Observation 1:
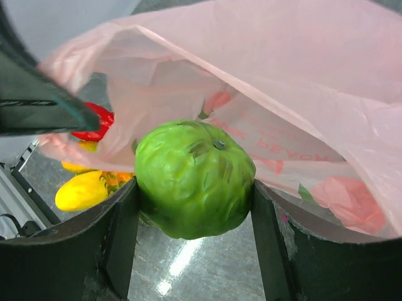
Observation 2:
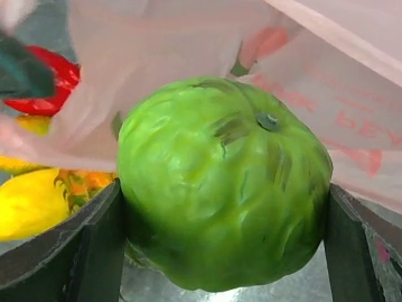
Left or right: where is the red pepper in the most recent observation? left
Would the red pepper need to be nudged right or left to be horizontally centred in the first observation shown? right
